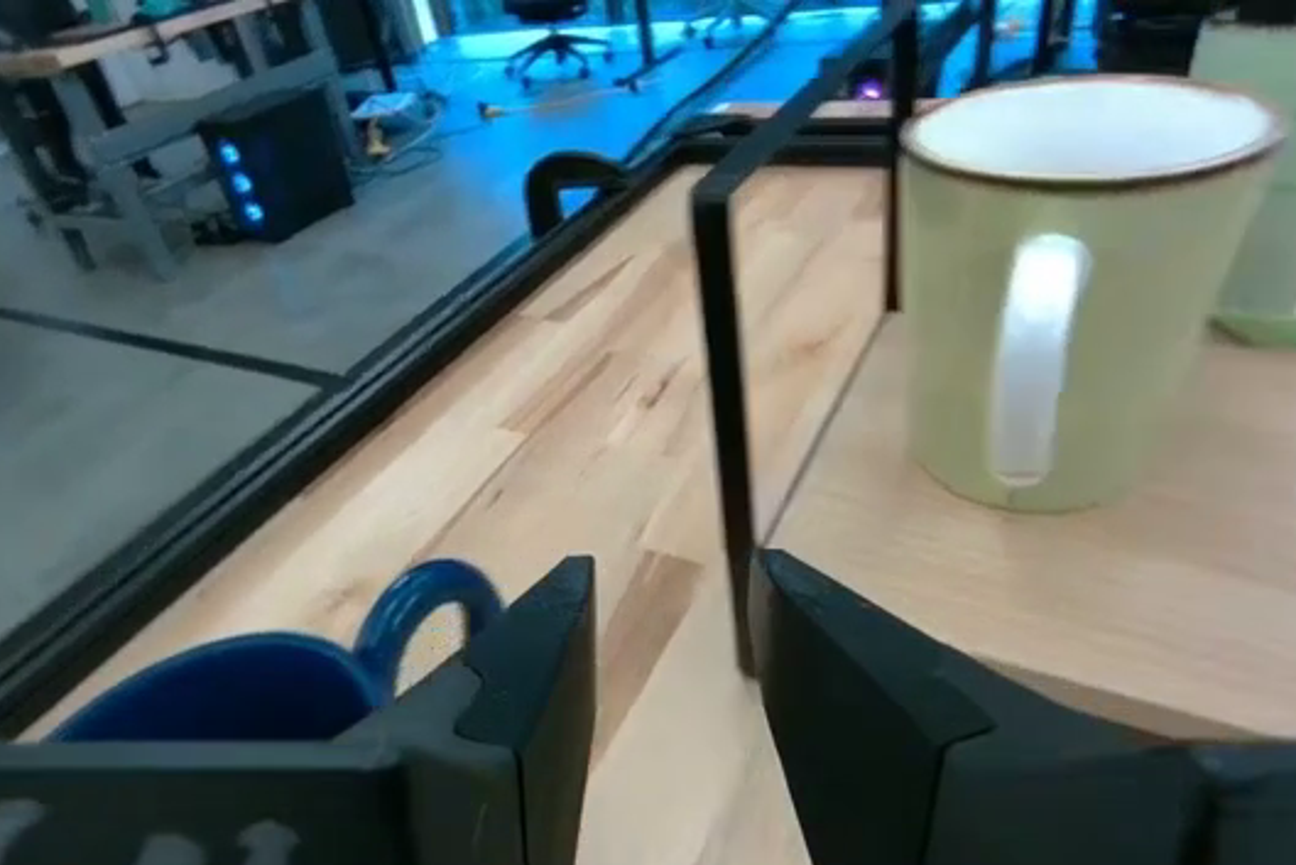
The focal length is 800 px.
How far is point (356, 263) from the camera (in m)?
3.019
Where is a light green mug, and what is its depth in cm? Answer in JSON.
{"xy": [1081, 194], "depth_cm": 19.8}
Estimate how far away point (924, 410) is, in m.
0.280
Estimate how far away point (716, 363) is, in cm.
21.0
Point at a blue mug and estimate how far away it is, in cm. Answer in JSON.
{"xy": [258, 687], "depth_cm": 22.4}
